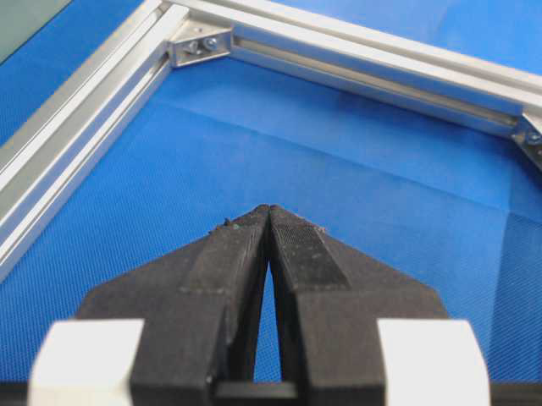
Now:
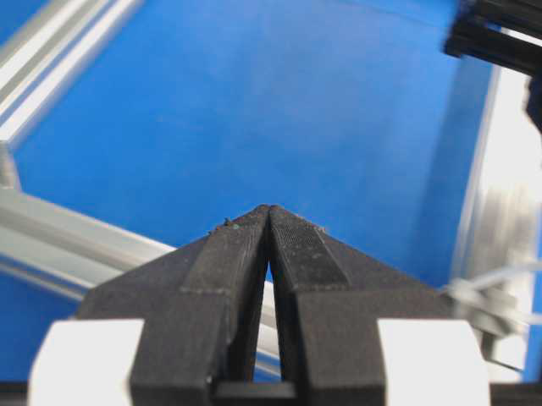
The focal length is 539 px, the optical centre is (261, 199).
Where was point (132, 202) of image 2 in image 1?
out of view
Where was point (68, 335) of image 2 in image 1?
on the gripper
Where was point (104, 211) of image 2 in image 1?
out of view
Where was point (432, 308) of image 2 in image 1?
on the gripper
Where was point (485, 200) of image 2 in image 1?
out of view
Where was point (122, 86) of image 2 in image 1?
[65, 302]
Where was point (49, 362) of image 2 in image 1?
on the gripper
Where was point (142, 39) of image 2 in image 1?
[101, 219]
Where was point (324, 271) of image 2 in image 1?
on the gripper
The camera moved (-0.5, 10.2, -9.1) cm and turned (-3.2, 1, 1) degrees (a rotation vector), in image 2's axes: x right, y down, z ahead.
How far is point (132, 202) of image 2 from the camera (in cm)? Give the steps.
In image 1: out of view, so can't triangulate
Estimated depth ≈ 27.9 cm
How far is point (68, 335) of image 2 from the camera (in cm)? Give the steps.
In image 1: it moves with the camera, so can't triangulate
Estimated depth ≈ 6.7 cm
